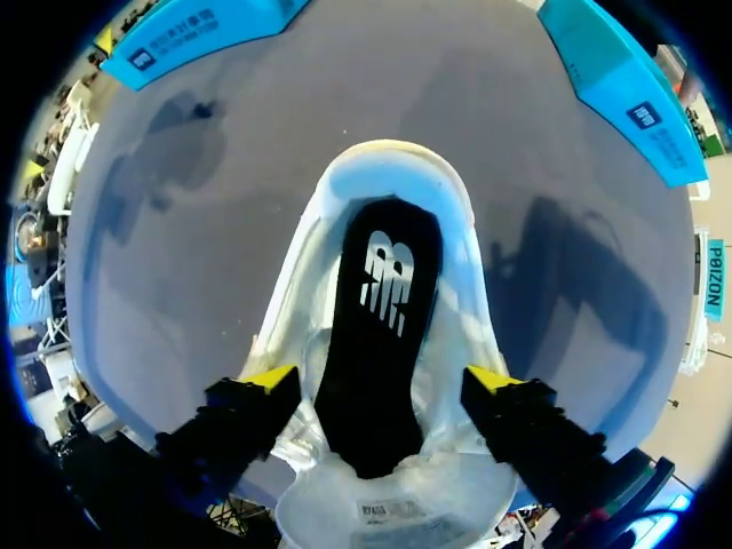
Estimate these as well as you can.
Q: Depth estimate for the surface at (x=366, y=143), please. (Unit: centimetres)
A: 17.4 centimetres
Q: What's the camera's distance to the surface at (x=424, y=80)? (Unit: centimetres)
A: 17.1 centimetres
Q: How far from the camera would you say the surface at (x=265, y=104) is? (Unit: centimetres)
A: 16.8 centimetres
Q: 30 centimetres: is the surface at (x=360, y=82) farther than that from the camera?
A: No
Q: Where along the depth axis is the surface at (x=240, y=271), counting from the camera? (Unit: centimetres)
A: 17.8 centimetres
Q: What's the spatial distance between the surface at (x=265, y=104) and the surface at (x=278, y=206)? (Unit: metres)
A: 0.116 metres
